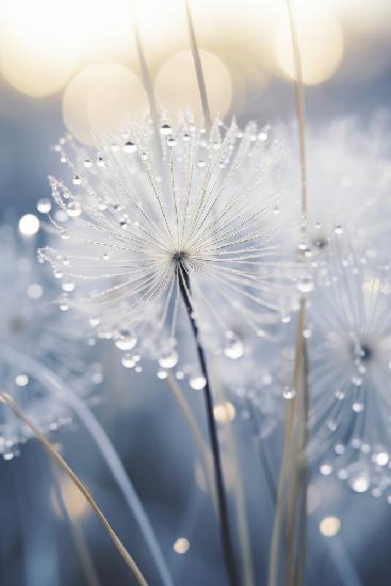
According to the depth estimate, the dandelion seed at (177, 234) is 0.162 metres from the camera.
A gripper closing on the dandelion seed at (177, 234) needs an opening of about 0.043 metres.
